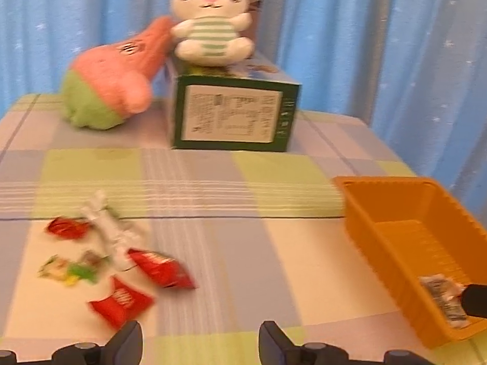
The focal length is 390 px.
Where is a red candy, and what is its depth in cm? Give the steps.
Location: (167, 273)
Edges: (129, 257), (195, 283)
Apparent size = sqrt((195 - 129)^2 + (283 - 257)^2) = 71 px
True size: about 7.1 cm
Depth = focal length * true size / apparent size = 390 * 7.1 / 71 = 39.0 cm
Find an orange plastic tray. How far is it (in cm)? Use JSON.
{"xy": [412, 231], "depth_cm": 53.1}
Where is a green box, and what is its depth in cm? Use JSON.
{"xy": [239, 106], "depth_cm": 59.0}
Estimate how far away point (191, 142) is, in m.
0.613
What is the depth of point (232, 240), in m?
0.466
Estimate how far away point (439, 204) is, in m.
0.520
